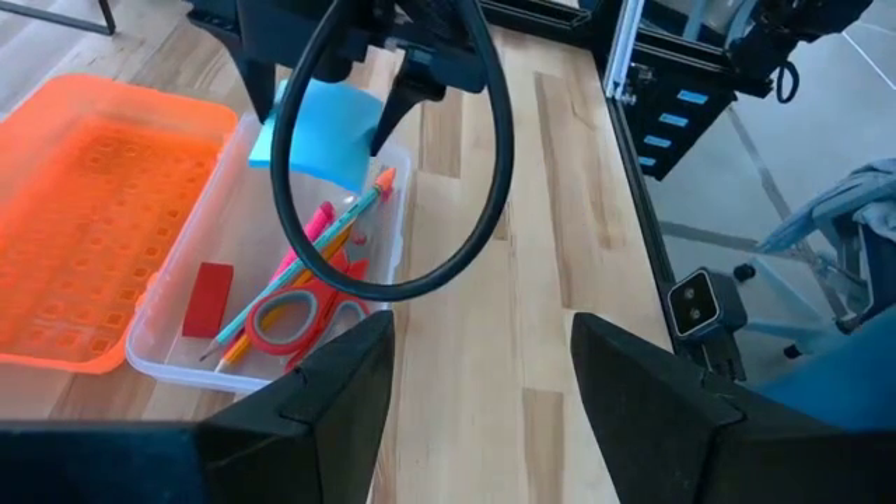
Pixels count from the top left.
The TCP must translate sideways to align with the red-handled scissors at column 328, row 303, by 9.0cm to the left.
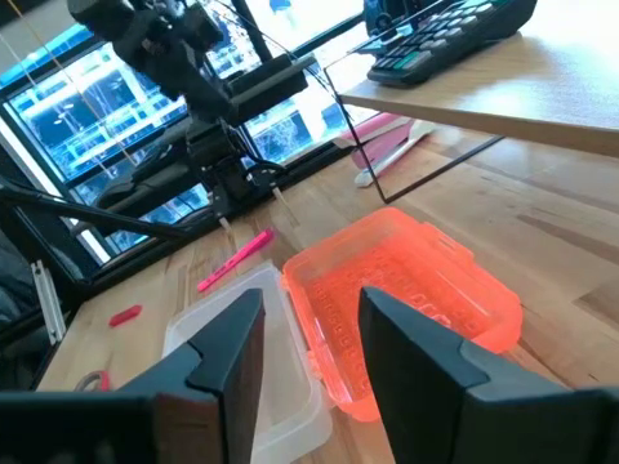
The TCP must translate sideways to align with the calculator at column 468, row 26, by 14.0cm to the right.
